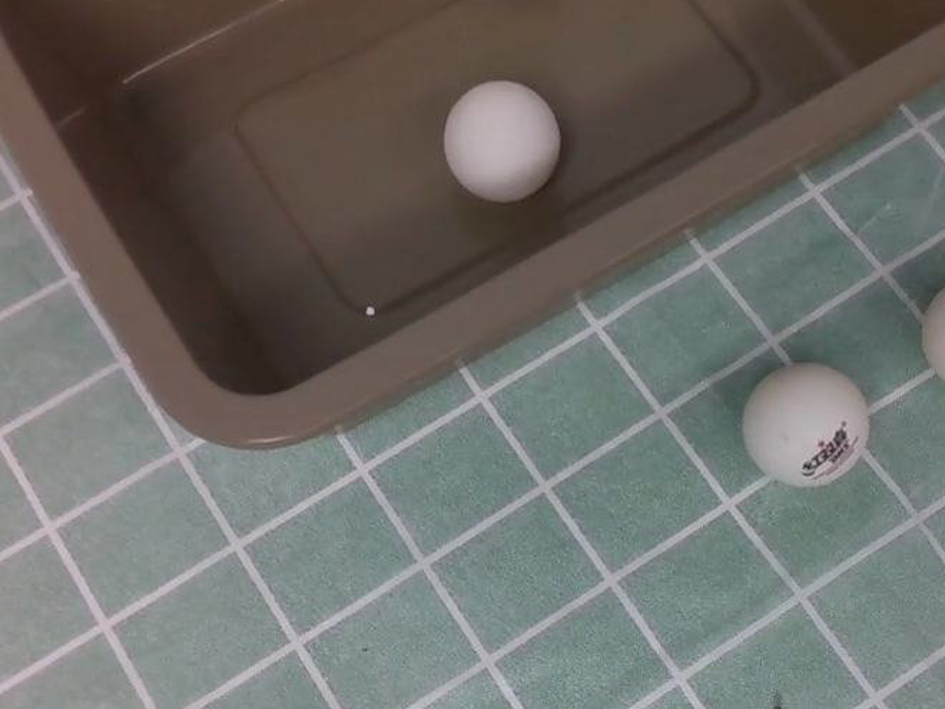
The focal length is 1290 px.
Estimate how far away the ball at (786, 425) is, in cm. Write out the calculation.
Physical span ≈ 3.9 cm
Edge pixels: (742, 425), (868, 425)
Apparent span = 868 - 742 = 126 px
Distance from the camera = focal length * physical span / apparent span = 1290 * 3.9 / 126 = 39.9 cm
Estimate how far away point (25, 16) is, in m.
0.433
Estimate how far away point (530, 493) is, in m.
0.433
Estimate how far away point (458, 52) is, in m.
0.492
